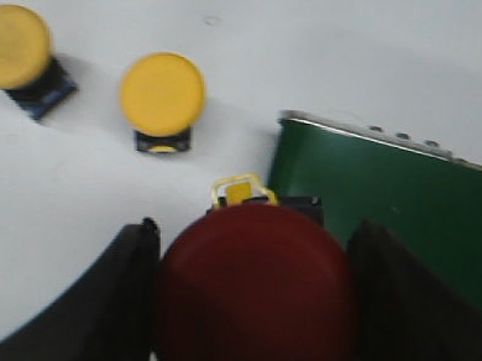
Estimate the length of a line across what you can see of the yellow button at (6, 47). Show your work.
Physical size ≈ 3.7 cm
Edge pixels: (6, 5), (6, 88)
Apparent size = 88 - 5 = 83 px
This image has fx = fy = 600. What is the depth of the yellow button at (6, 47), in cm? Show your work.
Distance from the camera = focal length × physical size / apparent size = 600 × 3.7 / 83 = 26.7 cm
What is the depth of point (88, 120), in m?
0.34
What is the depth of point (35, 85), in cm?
28.9
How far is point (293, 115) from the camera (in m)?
0.28
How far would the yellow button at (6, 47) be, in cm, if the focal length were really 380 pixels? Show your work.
Distance from the camera = focal length × physical size / apparent size = 380 × 3.7 / 83 = 16.9 cm
